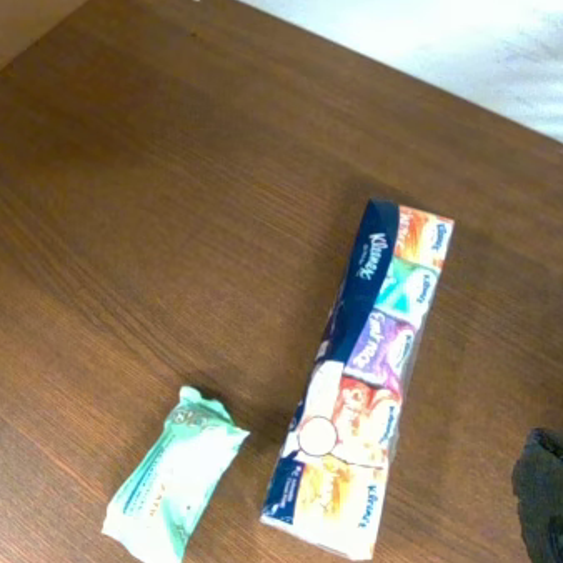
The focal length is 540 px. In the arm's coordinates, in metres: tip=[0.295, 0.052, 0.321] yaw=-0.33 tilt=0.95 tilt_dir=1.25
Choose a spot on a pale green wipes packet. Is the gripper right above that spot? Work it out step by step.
Pale green wipes packet: at (159, 502)
Going straight down, the gripper lands at: (255, 539)
Gap right in the picture ≈ -0.066 m
Gap up in the picture ≈ 0.021 m
Picture right, in the arm's axes = (cos(yaw), sin(yaw)) = (cos(-0.33), sin(-0.33)) = (0.946, -0.324)
Picture up, in the arm's axes = (-sin(yaw), cos(yaw)) = (0.324, 0.946)
Move = gap right × picture right + gap up × picture up = -0.066 × (0.946, -0.324) + 0.021 × (0.324, 0.946) = (-0.056, 0.041) m
Target = tip + move = (0.295, 0.052) + (-0.056, 0.041) = (0.239, 0.093) m
Length of the move = √((-0.056)² + 0.041²) = 0.069 m
Lined up (within 0.02 m)? 0.069 ≥ 0.02, so no
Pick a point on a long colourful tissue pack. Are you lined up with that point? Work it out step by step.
Long colourful tissue pack: at (325, 500)
Going straight down, the gripper lands at: (255, 539)
Gap right in the picture ≈ 0.046 m
Gap up in the picture ≈ 0.021 m
Picture right, in the arm's axes = (cos(yaw), sin(yaw)) = (cos(-0.33), sin(-0.33)) = (0.946, -0.324)
Picture up, in the arm's axes = (-sin(yaw), cos(yaw)) = (0.324, 0.946)
Move = gap right × picture right + gap up × picture up = 0.046 × (0.946, -0.324) + 0.021 × (0.324, 0.946) = (0.050, 0.005) m
Target = tip + move = (0.295, 0.052) + (0.050, 0.005) = (0.345, 0.057) m
Length of the move = √(0.050² + 0.005²) = 0.050 m
Lined up (within 0.02 m)? 0.050 ≥ 0.02, so no
